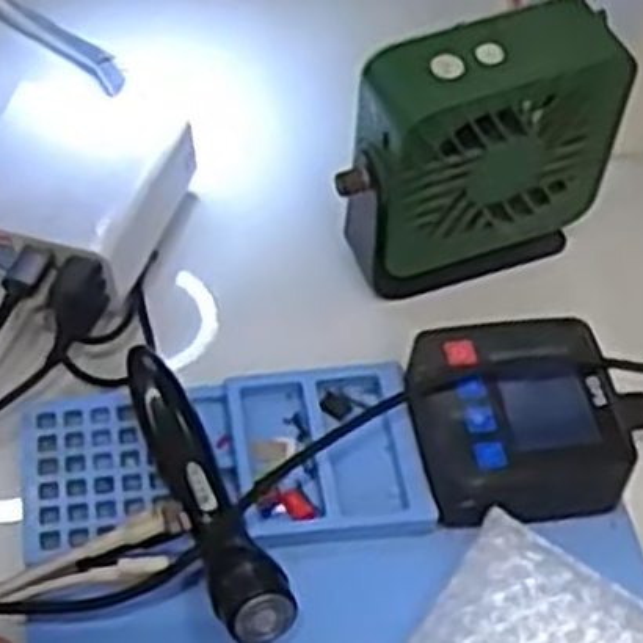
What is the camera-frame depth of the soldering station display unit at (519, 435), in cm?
45.0
